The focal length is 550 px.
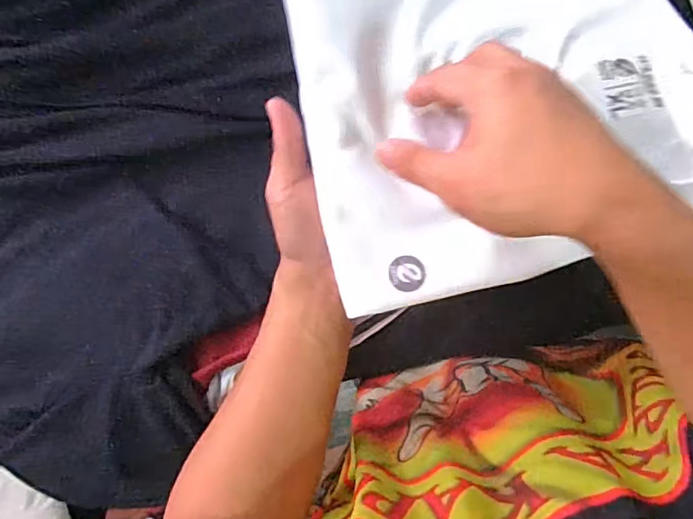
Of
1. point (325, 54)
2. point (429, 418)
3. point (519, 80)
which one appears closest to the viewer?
point (519, 80)

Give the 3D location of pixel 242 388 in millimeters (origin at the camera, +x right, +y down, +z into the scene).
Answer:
(-69, 87, 370)

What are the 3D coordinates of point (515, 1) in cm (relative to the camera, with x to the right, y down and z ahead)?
(11.1, -16.9, 35.7)

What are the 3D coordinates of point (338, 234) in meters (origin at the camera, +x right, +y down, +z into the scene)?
(-0.005, -0.016, 0.349)

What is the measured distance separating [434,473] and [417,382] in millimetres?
169

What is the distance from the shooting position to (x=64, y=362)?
512 mm

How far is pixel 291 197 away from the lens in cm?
36.2

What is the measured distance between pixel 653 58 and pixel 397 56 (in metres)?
0.17

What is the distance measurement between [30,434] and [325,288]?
1.172 feet

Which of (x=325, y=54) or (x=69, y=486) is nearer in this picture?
(x=325, y=54)

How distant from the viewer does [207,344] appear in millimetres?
516

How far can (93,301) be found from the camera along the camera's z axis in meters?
0.53

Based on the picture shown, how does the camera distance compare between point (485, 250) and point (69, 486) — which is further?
point (69, 486)

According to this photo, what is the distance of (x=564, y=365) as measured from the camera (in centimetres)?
58.6

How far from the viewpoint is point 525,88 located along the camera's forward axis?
0.842 ft

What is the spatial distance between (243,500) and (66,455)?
295 mm

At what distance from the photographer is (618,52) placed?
13.90 inches

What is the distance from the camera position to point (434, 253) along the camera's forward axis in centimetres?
34.9

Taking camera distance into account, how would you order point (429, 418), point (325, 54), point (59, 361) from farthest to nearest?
point (59, 361) → point (429, 418) → point (325, 54)

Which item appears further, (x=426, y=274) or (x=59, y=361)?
(x=59, y=361)

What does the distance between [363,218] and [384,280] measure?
0.137 ft

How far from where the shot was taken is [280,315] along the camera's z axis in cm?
37.7

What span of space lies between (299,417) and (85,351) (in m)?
0.26
